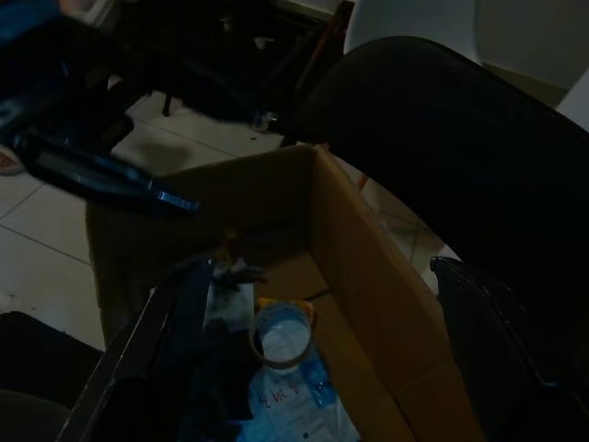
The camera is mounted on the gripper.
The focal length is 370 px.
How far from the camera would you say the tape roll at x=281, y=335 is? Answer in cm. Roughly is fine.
45 cm
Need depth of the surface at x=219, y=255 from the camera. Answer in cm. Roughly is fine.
54 cm
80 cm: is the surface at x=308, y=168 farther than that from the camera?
No
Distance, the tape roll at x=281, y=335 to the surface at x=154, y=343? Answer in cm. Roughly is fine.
40 cm
